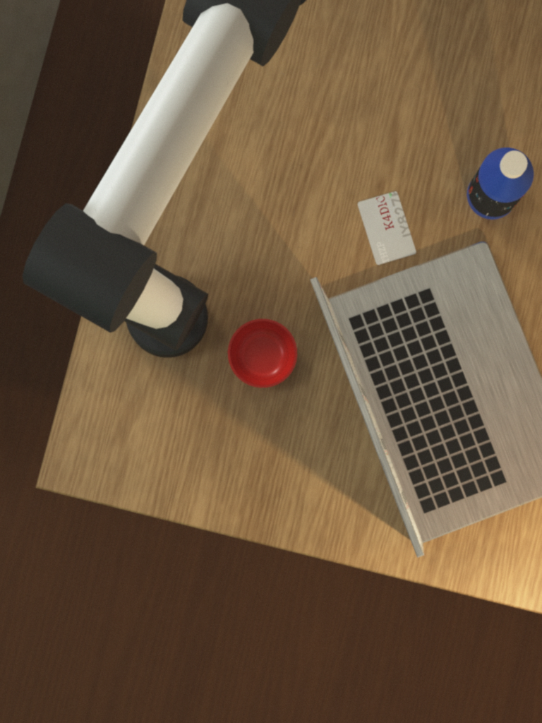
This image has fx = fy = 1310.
The z-distance from the camera to the bowl at 262,353 is 167 centimeters.
The bowl at 262,353 and the card at 387,228 sit about 23 centimeters from each other.
The Euclidean distance from the point at 79,198 to the point at 418,442 measures 95 centimeters.
The depth at the laptop at 444,389 is 166 centimeters.
Of the bottle at 500,183 and the point at 63,343, the more distant from the viewpoint is the point at 63,343.
The card at 387,228 lies at roughly 170 centimeters from the camera.
